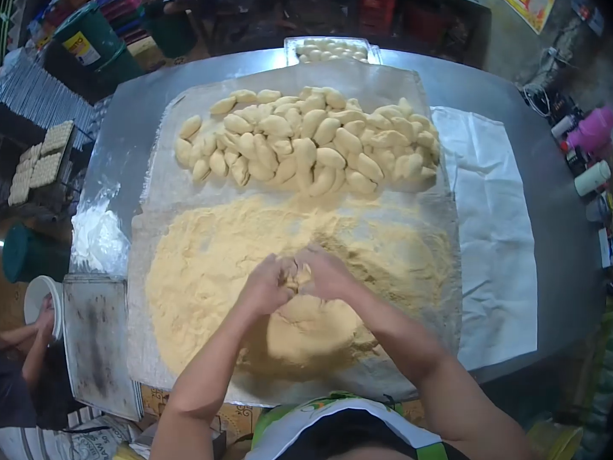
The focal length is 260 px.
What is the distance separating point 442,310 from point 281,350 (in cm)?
42.1

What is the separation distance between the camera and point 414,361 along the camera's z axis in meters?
0.37

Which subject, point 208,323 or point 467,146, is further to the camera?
point 467,146

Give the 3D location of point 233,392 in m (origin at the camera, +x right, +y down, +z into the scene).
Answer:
(-0.171, 0.419, 0.557)

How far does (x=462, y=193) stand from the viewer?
672mm

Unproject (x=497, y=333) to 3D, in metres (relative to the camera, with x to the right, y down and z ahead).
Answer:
(0.584, 0.296, 0.581)

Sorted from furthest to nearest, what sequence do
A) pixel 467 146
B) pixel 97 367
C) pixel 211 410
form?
1. pixel 467 146
2. pixel 97 367
3. pixel 211 410

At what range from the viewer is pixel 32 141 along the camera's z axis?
955mm

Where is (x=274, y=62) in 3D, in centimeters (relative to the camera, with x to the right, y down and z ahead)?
(-9.5, -61.3, 81.3)

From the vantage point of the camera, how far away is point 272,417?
49.3 centimetres

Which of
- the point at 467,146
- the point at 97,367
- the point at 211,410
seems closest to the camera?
the point at 211,410

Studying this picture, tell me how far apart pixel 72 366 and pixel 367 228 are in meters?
1.05

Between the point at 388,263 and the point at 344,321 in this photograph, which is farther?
the point at 388,263

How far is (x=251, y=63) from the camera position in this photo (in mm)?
814

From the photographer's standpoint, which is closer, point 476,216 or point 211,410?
point 211,410

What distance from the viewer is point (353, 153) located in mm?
663

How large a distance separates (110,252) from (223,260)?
36.6cm

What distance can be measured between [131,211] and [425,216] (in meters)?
0.85

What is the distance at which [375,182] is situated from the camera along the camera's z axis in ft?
2.20

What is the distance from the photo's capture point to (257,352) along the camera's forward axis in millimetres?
549

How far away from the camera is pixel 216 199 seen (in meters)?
0.67

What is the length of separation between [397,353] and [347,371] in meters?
0.21

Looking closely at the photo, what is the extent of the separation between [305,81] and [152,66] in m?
2.23
